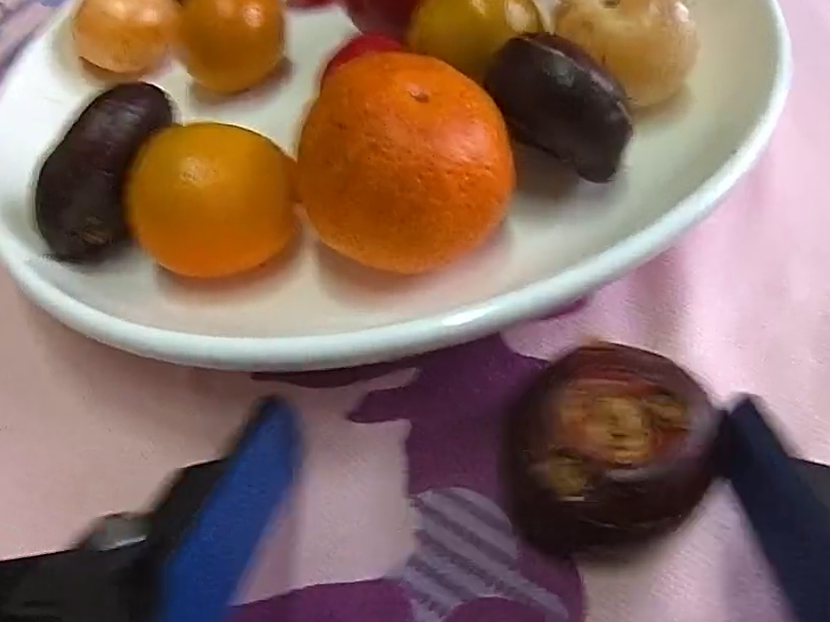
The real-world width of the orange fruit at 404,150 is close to 0.043 meters.
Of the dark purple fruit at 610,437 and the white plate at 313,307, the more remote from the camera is the white plate.
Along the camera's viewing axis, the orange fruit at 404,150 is 0.116 meters out.
